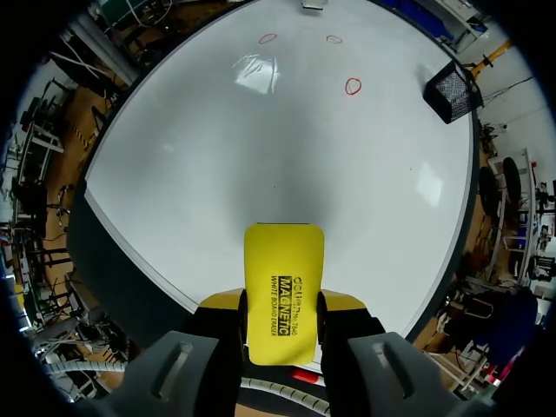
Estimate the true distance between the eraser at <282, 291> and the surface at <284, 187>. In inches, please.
About 4.4 inches.
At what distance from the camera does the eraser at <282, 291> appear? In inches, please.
About 4.1 inches.
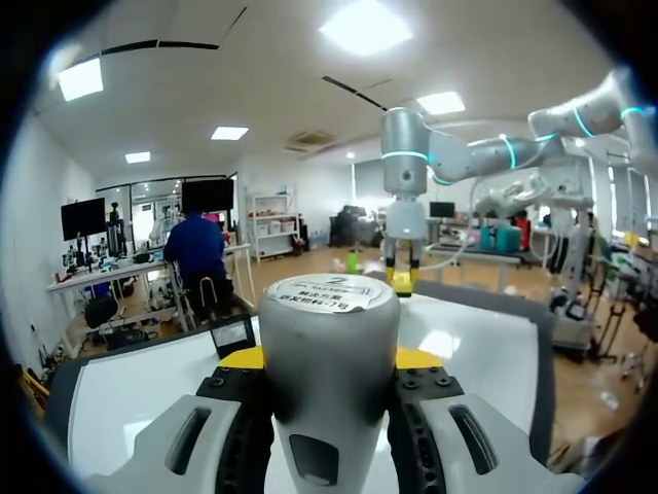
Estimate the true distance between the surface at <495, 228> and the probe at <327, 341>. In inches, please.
About 61.2 inches.
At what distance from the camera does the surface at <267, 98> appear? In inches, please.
About 89.2 inches.
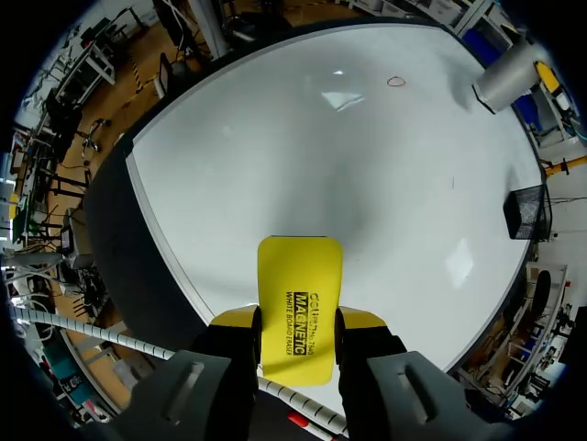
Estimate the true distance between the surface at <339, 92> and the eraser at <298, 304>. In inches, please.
About 9.1 inches.
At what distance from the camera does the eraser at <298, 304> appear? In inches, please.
About 4.1 inches.
